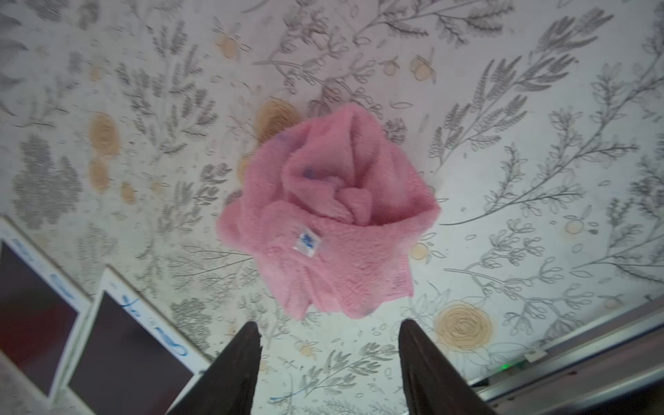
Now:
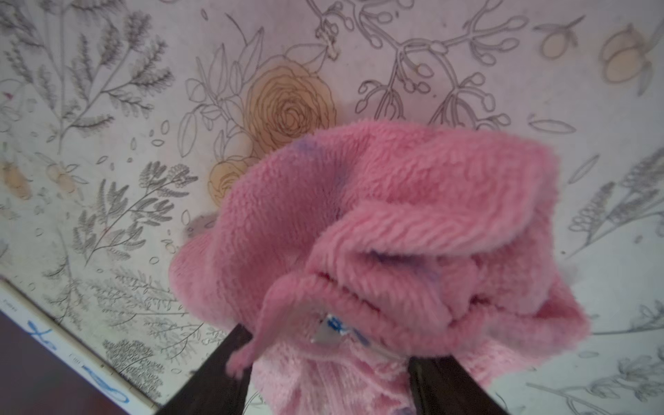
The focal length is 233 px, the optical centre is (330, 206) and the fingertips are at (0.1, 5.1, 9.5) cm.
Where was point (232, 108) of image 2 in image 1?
[248, 127]
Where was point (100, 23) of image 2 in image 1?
[182, 97]
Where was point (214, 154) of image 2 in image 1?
[240, 153]
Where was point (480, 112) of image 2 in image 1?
[366, 105]
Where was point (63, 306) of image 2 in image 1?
[146, 280]
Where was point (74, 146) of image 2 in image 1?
[164, 164]
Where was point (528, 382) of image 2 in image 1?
[444, 267]
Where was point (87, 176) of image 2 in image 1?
[170, 181]
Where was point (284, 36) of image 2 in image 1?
[270, 87]
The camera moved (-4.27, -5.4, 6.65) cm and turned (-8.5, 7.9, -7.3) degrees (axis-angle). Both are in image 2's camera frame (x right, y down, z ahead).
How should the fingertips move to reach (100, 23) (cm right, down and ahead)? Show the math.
In image 1: (182, 97)
Lens distortion: small
Corrected for the turn = (182, 97) rotated by (8.5, -7.9, 7.3) degrees = (135, 11)
Disparity in x = 135 - 100 = 35 px
Pixels from centre = 135 - 330 = -195 px
Depth = (focal length * move right - pixels from centre * move ahead) / disparity = (233 * (-4.27) - (-195) * 6.65) / 35 = (-994.91 - (-1296.75)) / 35 = 301.84 / 35 = 8.6 cm
Right of the camera ≈ -8.5 cm
Down from the camera ≈ -6.3 cm
From the fingertips = (right, down, depth) - fingertips = (-8.5, -6.3, 8.6) - (0.1, 5.1, 9.5) = (-8.6, -11.4, -0.9) cm
Between the fingers? no
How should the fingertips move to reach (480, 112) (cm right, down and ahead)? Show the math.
In image 1: (366, 105)
Lens distortion: small
Corrected for the turn = (366, 105) rotated by (8.5, -7.9, 7.3) degrees = (351, 67)
Disparity in x = 351 - 480 = -129 px
Pixels from centre = 351 - 330 = 21 px
Depth = (focal length * move right - pixels from centre * move ahead) / disparity = (233 * (-4.27) - 21 * 6.65) / (-129) = (-994.91 - 139.65) / (-129) = -1134.56 / (-129) = 8.8 cm
Right of the camera ≈ 5.7 cm
Down from the camera ≈ -3.3 cm
From the fingertips = (right, down, depth) - fingertips = (5.7, -3.3, 8.8) - (0.1, 5.1, 9.5) = (5.6, -8.4, -0.7) cm
Between the fingers? no
